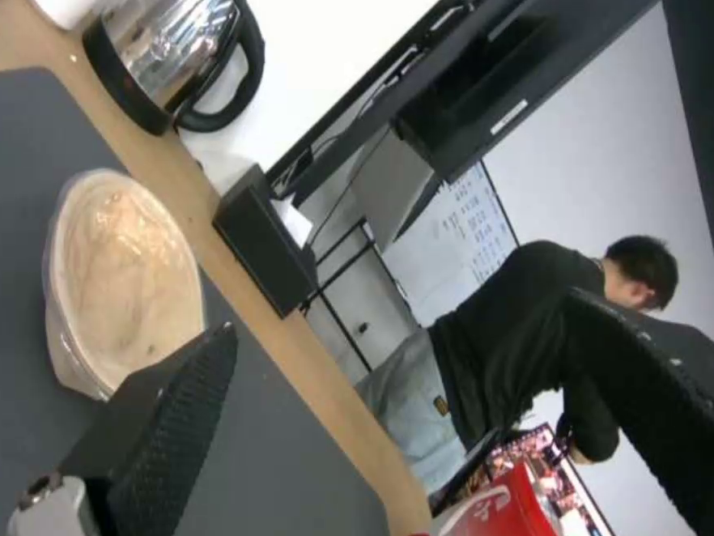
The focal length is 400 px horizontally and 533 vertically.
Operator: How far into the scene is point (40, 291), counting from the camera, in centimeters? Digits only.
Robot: 33.4
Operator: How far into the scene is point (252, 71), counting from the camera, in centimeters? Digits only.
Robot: 69.1
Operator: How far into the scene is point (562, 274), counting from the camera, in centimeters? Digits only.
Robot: 119.7
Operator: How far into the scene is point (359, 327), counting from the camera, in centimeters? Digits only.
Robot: 327.0
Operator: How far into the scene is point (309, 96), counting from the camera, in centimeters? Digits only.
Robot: 77.7
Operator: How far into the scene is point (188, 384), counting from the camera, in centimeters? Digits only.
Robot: 9.0
